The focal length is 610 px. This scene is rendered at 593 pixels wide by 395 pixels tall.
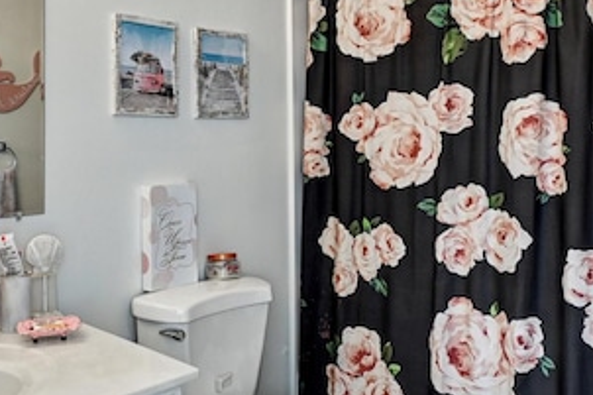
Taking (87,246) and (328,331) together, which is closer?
(87,246)

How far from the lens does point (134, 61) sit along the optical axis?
1643mm

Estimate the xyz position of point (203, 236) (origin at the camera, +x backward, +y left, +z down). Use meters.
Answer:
(-1.92, 0.30, 0.12)

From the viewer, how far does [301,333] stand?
2332 millimetres

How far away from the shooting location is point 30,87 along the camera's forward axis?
1.41 metres

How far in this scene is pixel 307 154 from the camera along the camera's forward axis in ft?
7.34

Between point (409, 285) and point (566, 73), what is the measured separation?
2.59ft

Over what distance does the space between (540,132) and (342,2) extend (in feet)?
2.56

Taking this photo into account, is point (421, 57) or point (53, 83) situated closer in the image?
point (53, 83)

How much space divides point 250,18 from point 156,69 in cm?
48

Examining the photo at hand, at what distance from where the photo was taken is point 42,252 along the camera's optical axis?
1.42 metres

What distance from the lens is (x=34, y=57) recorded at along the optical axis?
1.41 metres

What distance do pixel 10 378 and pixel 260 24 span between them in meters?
1.39

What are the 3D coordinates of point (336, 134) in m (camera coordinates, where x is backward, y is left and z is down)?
(-2.19, -0.13, -0.23)

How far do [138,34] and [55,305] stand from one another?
2.53ft

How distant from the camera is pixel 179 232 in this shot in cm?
180

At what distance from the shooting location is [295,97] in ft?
7.36

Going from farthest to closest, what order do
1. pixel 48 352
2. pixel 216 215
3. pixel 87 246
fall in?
pixel 216 215, pixel 87 246, pixel 48 352

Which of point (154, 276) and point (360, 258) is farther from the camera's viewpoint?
point (360, 258)

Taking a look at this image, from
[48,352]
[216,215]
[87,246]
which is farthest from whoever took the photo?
[216,215]

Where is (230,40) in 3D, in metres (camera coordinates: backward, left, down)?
(-1.96, 0.22, -0.52)

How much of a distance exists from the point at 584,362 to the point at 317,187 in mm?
932

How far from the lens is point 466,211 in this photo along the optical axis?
195 cm
